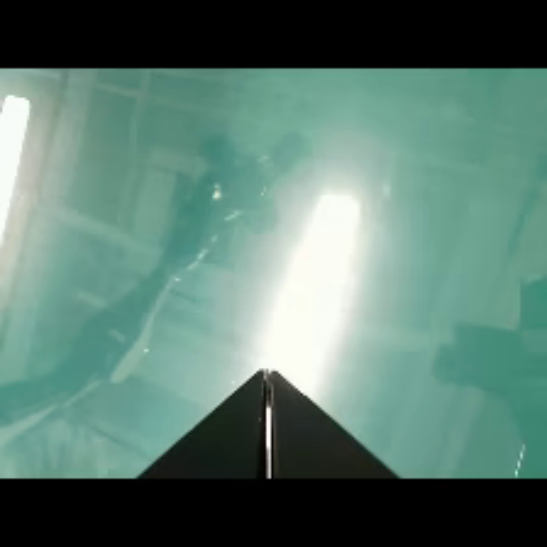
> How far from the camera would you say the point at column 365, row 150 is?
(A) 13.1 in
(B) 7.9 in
A
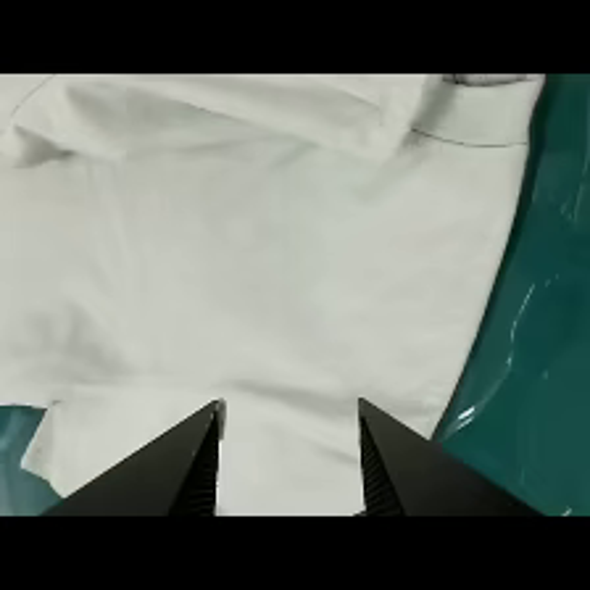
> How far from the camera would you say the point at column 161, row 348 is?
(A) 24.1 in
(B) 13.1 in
B
